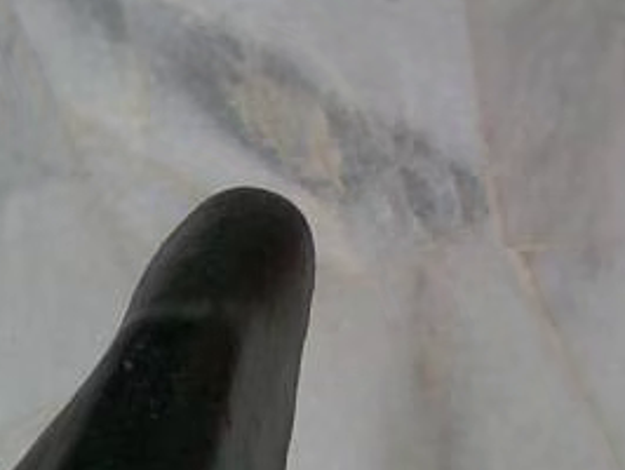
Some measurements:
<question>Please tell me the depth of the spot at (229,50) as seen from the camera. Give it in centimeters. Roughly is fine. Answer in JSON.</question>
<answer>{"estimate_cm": 71}</answer>
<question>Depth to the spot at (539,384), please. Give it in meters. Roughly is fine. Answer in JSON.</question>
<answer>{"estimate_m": 0.64}</answer>
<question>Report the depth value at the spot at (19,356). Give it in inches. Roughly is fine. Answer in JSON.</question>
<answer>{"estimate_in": 27}</answer>
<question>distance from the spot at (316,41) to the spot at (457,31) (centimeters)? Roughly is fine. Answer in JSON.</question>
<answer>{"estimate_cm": 10}</answer>
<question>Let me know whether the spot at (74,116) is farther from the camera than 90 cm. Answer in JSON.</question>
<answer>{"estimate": false}</answer>
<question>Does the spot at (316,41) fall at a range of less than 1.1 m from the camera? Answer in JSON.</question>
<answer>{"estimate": true}</answer>
